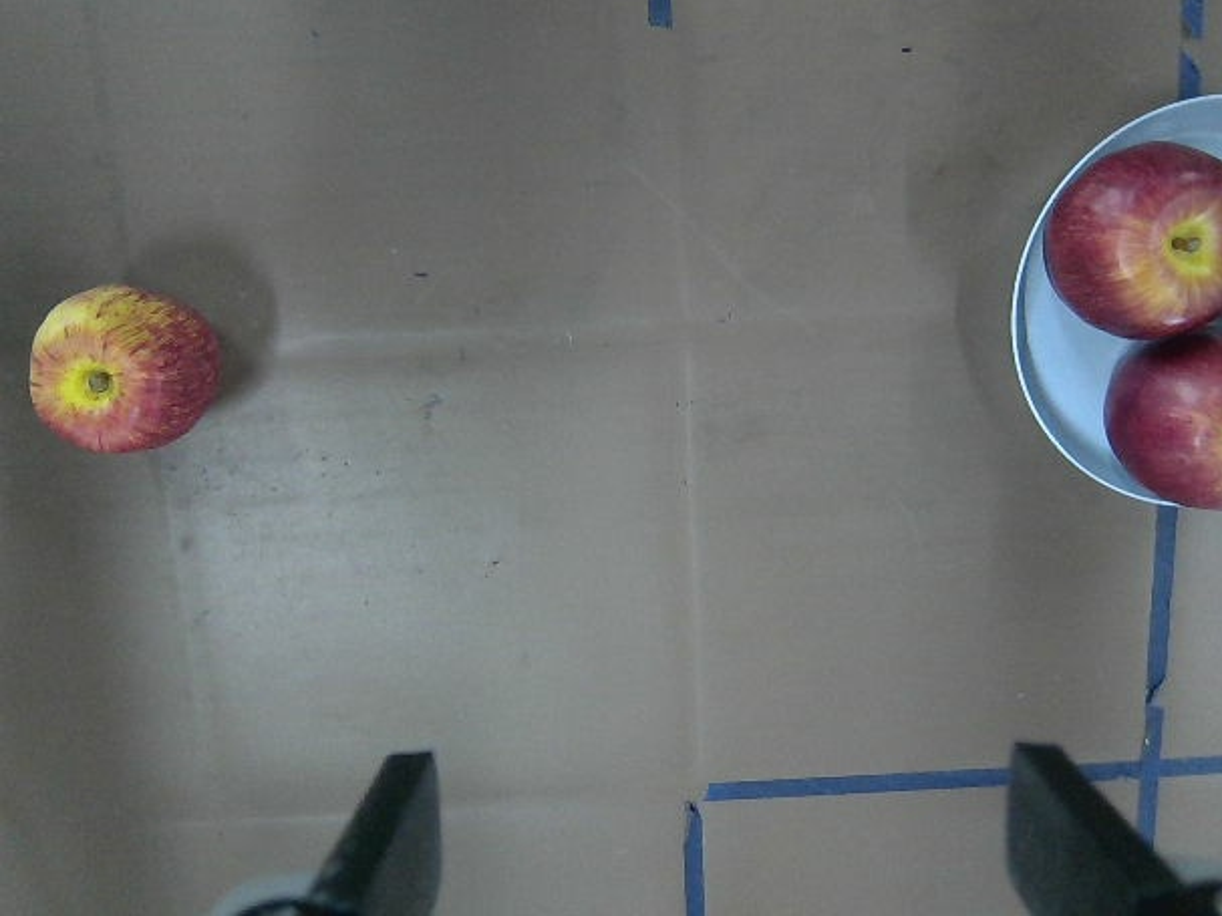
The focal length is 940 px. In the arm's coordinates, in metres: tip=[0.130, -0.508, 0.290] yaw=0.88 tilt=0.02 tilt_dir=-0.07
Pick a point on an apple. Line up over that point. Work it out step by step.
Apple: at (123, 357)
Going straight down, the gripper lands at: (670, 482)
Error right in the image: about -0.221 m
Error up in the image: about 0.068 m
Image right, in the arm's axes = (cos(yaw), sin(yaw)) = (cos(0.88), sin(0.88)) = (0.637, 0.771)
Image up, in the arm's axes = (-sin(yaw), cos(yaw)) = (-0.771, 0.637)
Move = error right * image right + error up * image up = -0.221 * (0.637, 0.771) + 0.068 * (-0.771, 0.637) = (-0.193, -0.127) m
Target = tip + move = (0.130, -0.508) + (-0.193, -0.127) = (-0.063, -0.635) m
Distance to move = sqrt((-0.193)^2 + (-0.127)^2) = 0.231 m
Lined up before moving (within 0.02 m)? 0.231 >= 0.02, so no
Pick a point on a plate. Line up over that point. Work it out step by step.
Plate: at (1067, 361)
Going straight down, the gripper lands at: (670, 482)
Error right in the image: about 0.185 m
Error up in the image: about 0.053 m
Image right, in the arm's axes = (cos(yaw), sin(yaw)) = (cos(0.88), sin(0.88)) = (0.637, 0.771)
Image up, in the arm's axes = (-sin(yaw), cos(yaw)) = (-0.771, 0.637)
Move = error right * image right + error up * image up = 0.185 * (0.637, 0.771) + 0.053 * (-0.771, 0.637) = (0.077, 0.176) m
Target = tip + move = (0.130, -0.508) + (0.077, 0.176) = (0.207, -0.332) m
Distance to move = sqrt(0.077^2 + 0.176^2) = 0.192 m
Lined up before moving (within 0.02 m)? 0.192 >= 0.02, so no
